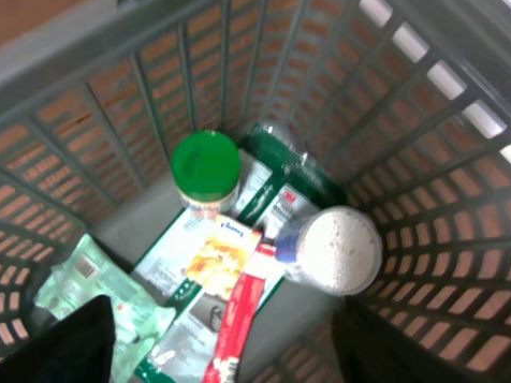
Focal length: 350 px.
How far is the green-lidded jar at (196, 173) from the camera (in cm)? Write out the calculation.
Physical size ≈ 6.2 cm
Edge pixels: (173, 173), (239, 173)
Size in the image = 239 − 173 = 66 px
Depth = focal length × physical size / size in the image = 350 × 6.2 / 66 = 32.9 cm
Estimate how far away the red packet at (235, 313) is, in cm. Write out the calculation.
Physical size ≈ 2.8 cm
Edge pixels: (226, 310), (251, 319)
Size in the image = √((251 − 226)² + (319 − 310)²) = 27 px
Depth = focal length × physical size / size in the image = 350 × 2.8 / 27 = 36.3 cm
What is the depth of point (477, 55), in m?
0.209
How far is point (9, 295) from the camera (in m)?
0.340
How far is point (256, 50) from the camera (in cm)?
30.2
